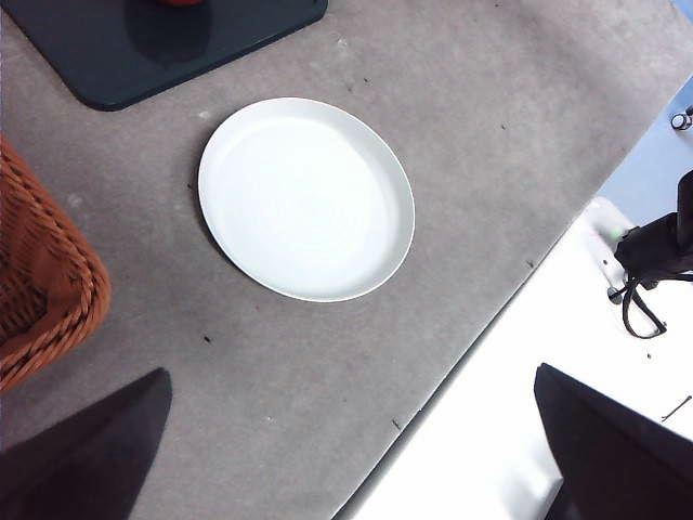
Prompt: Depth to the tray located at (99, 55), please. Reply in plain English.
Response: The tray located at (99, 55) sits 0.393 m from the camera.

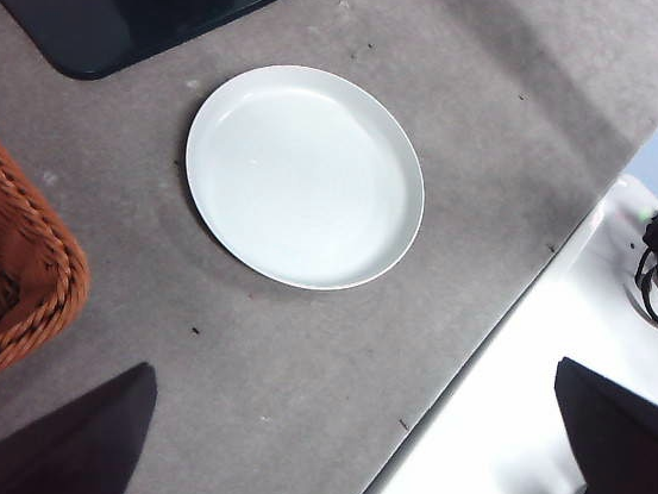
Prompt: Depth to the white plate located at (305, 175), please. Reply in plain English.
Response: The white plate located at (305, 175) sits 0.426 m from the camera.

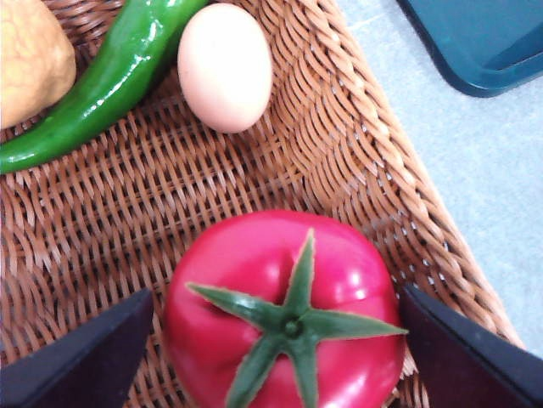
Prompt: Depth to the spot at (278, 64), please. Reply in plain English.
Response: The spot at (278, 64) sits 0.183 m from the camera.

